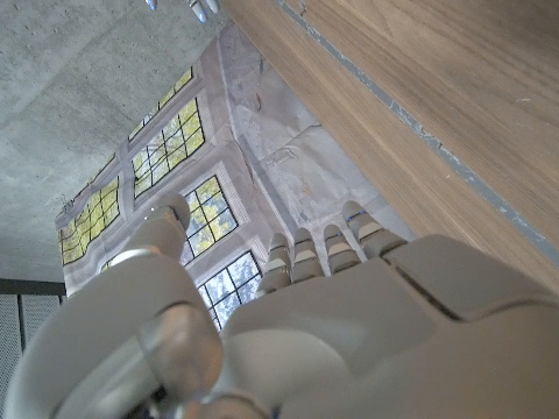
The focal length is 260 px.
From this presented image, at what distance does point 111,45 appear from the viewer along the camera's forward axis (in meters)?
0.80

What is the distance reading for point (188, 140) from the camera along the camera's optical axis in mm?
772

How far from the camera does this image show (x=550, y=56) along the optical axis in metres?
0.15

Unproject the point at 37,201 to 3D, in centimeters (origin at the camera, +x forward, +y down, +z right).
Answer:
(102.8, -2.8, -100.2)

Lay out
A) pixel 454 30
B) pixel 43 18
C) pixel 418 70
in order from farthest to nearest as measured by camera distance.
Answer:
pixel 43 18
pixel 418 70
pixel 454 30

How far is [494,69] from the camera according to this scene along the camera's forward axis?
0.18 metres

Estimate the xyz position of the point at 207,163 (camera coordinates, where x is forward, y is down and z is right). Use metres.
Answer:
(0.719, -0.117, -0.202)

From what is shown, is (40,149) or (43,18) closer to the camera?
(43,18)

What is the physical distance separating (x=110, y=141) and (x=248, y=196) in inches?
29.01

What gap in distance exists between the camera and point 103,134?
0.97 m

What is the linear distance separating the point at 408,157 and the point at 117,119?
1.03 m

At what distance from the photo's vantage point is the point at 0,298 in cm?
115.0

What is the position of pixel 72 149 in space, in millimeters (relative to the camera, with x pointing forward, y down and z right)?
(956, -209, -788)

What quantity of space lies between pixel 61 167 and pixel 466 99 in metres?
1.26

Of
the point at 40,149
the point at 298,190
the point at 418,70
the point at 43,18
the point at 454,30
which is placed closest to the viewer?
the point at 454,30

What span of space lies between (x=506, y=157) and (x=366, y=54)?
0.561 feet

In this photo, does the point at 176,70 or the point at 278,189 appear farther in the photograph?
the point at 176,70

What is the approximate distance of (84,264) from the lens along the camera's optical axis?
0.80m

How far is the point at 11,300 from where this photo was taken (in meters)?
1.18

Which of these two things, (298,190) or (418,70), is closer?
(418,70)

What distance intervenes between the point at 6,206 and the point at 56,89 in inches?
20.99

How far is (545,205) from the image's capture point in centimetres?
21.2

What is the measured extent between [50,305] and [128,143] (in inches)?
42.22
